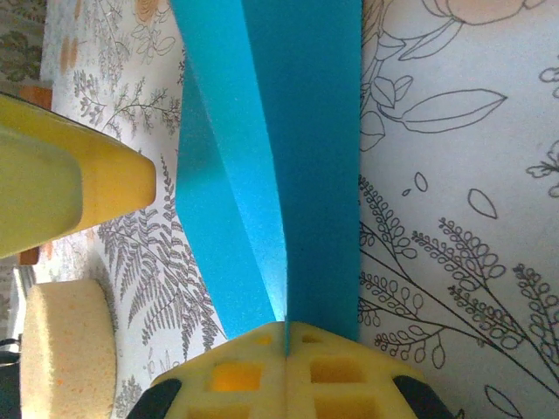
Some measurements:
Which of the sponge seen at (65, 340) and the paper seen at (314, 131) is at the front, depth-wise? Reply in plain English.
The paper is closer to the camera.
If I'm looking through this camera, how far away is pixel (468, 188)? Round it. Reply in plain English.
Roughly 7 centimeters.
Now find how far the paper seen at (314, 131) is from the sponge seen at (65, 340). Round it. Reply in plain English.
The distance is about 20 centimeters.
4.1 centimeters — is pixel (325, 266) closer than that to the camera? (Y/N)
N
